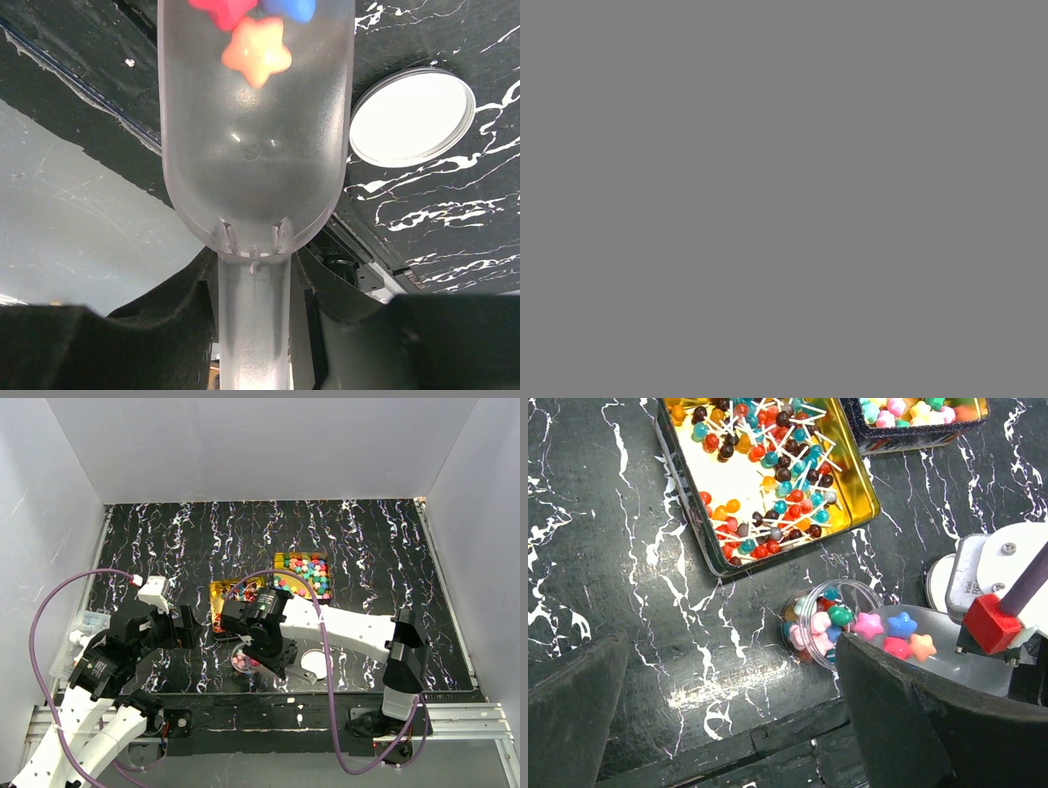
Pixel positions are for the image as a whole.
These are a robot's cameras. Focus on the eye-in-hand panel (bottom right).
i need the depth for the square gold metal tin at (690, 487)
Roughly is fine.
It's about 302 mm away.
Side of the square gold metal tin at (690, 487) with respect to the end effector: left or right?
The answer is left.
